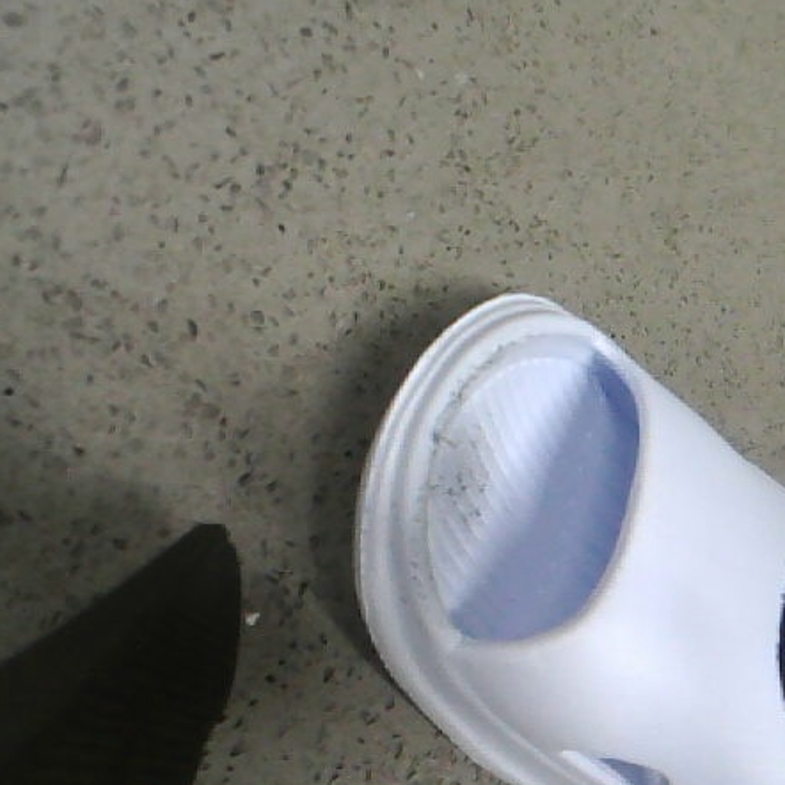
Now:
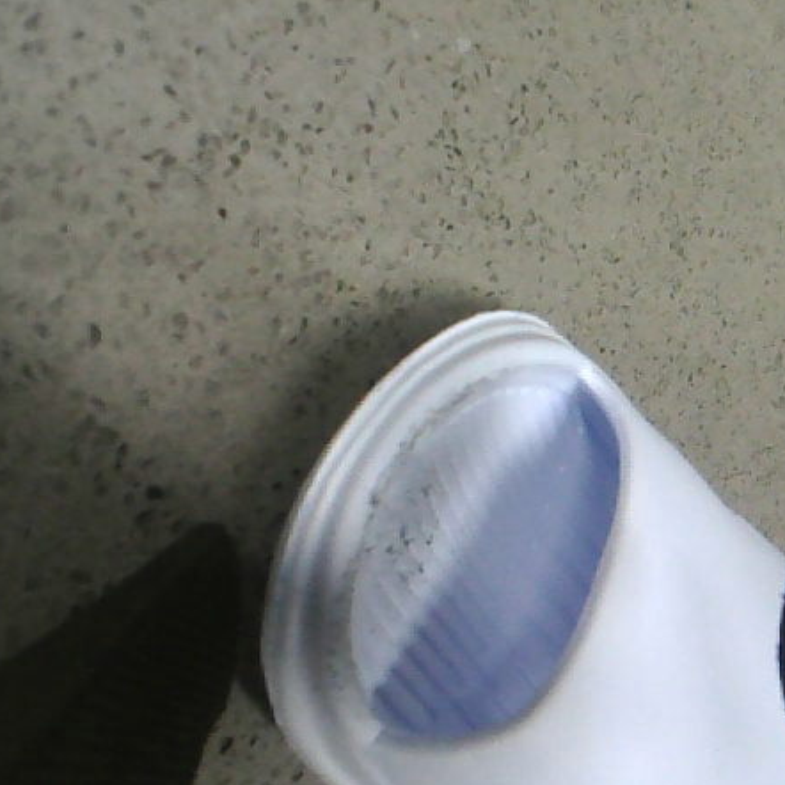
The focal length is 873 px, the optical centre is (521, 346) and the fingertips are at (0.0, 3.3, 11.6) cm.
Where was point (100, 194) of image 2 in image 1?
[186, 216]
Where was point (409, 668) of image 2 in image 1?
[476, 596]
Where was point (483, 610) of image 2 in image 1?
[532, 554]
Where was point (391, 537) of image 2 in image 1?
[451, 481]
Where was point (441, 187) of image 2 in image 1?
[456, 199]
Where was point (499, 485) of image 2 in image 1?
[535, 447]
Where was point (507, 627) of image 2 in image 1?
[552, 568]
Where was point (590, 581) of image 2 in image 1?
[619, 527]
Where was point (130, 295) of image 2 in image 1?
[217, 297]
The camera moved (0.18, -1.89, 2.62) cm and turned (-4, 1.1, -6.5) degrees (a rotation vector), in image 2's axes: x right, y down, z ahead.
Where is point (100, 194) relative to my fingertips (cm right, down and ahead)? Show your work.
Same point in image 1: (186, 216)
Lens distortion: small
With the camera's turn undone = (186, 216) rotated by (4, -1.1, 6.5) degrees = (182, 113)
Disparity in x = 182 − 100 = 82 px
Pixels from centre = 182 − 521 = -339 px
Depth = (focal length × move right − pixels from centre × move ahead) / disparity = (873 × 0.18 − (-339) × 2.62) / 82 = (157.14 − (-888.18)) / 82 = 1045.32 / 82 = 12.7 cm
Right of the camera = (x − centre x) × depth / focal length = (100 − 521) × 12.7 / 873 = -6.1 cm
Down from the camera = (y − centre y) × depth / focal length = (194 − 346) × 12.7 / 873 = -2.2 cm
From the fingertips = (right, down, depth) − fingertips = (-6.1, -2.2, 12.7) − (0.0, 3.3, 11.6) = (-6.1, -5.5, 1.1) cm
Between the fingers? no
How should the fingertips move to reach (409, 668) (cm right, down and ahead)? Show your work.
Same point in image 1: (476, 596)
Lens distortion: small
With the camera's turn undone = (476, 596) rotated by (4, -1.1, 6.5) degrees = (436, 524)
Disparity in y = 524 − 668 = -144 px
Pixels from centre = 524 − 346 = 178 px
Depth = (focal length × move down − pixels from centre × move ahead) / disparity = (873 × (-1.89) − 178 × 2.62) / (-144) = (-1649.97 − 466.36) / (-144) = -2116.33 / (-144) = 14.7 cm
Right of the camera = (x − centre x) × depth / focal length = (409 − 521) × 14.7 / 873 = -1.9 cm
Down from the camera = (y − centre y) × depth / focal length = (668 − 346) × 14.7 / 873 = 5.4 cm
From the fingertips = (right, down, depth) − fingertips = (-1.9, 5.4, 14.7) − (0.0, 3.3, 11.6) = (-1.9, 2.1, 3.1) cm
Between the fingers? no
